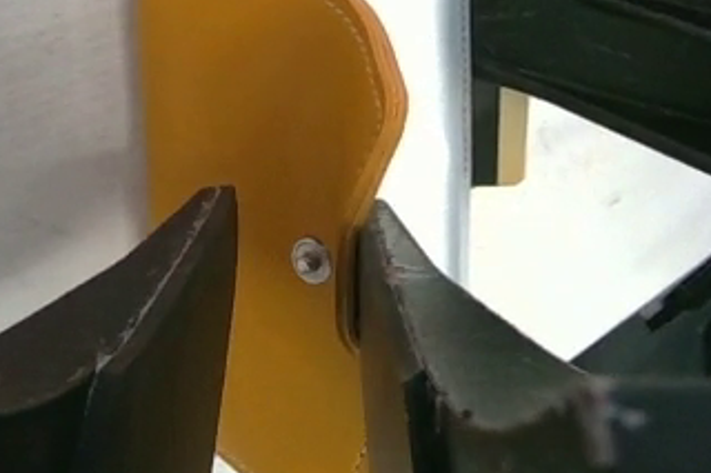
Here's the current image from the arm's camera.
Robot, how far are your fingertips from the card holder at (272, 83)? A rough figure will do. Don't use digits.
=> twenty-three millimetres
